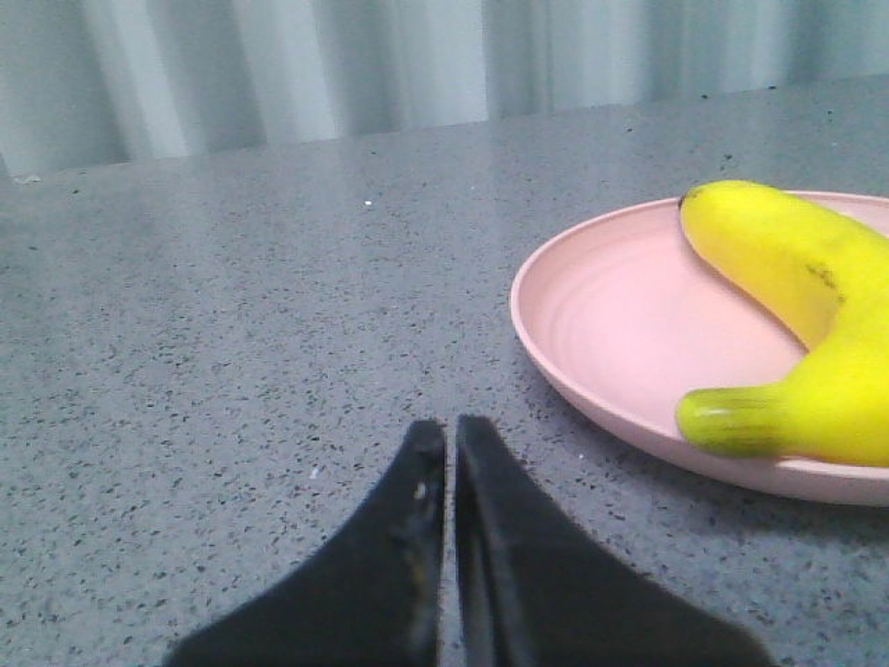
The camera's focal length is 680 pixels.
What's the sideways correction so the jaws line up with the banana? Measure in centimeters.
Right 12.9 cm

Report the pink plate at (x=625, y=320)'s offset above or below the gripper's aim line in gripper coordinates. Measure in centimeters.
Down 3.5 cm

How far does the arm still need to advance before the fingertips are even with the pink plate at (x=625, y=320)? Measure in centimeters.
17.0 cm

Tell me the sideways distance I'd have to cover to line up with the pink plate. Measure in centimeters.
Right 7.9 cm

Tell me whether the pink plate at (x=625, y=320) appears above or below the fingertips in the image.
Above

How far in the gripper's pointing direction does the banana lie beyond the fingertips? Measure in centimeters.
13.2 cm

